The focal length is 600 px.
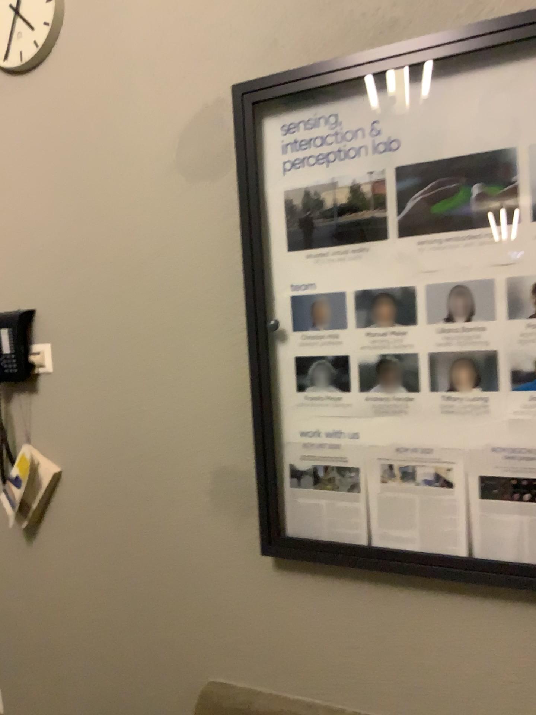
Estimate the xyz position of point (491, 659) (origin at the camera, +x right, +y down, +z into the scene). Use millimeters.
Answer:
(484, 666, 1290)

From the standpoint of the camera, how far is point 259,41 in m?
1.43

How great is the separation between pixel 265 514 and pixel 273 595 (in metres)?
0.23

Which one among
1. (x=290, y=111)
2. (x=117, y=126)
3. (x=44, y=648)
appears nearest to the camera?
(x=290, y=111)

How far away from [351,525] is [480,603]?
314 millimetres

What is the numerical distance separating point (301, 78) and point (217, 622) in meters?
1.38

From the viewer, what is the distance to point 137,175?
1.61 meters

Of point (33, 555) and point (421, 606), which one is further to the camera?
point (33, 555)

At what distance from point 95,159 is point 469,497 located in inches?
51.4

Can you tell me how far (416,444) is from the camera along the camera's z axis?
1.32 metres

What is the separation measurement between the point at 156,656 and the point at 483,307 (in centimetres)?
131

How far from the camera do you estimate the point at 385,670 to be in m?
1.40

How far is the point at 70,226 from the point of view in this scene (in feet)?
5.68

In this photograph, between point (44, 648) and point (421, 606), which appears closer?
point (421, 606)

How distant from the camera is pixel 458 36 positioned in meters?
1.22

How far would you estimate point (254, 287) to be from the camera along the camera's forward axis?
147 centimetres

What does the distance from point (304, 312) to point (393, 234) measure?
27 centimetres

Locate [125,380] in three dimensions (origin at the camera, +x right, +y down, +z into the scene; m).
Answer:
(-0.39, 0.08, 1.67)

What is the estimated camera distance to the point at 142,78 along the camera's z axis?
62.2 inches

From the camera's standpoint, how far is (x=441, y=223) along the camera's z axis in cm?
126

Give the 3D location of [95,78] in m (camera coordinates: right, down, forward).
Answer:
(-0.47, -0.75, 1.65)

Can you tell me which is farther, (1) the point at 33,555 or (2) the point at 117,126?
(1) the point at 33,555

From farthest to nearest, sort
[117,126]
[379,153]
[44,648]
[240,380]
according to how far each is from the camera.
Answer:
[44,648] > [117,126] > [240,380] > [379,153]
